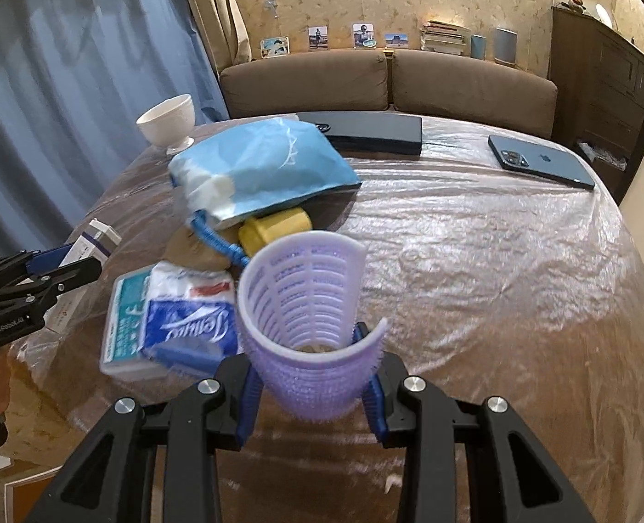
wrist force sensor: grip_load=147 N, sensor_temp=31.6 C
distance camera pixel <234, 453>
Give it in centimetres. Return JSON.
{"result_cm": 13.5}
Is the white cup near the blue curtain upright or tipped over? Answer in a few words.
Upright
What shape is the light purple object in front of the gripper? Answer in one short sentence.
It is a hollow, curved cup-like shape with a gap in its side.
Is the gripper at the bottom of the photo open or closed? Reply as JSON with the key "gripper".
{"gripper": "open"}
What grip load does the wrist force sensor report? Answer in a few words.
147 N
How far away from the viewer does pixel <316, 325> sit (centimetres)? Return JSON.
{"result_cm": 11.4}
Estimate depth: the spot near <309, 319>. Give it in centimetres. Return JSON.
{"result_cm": 11.1}
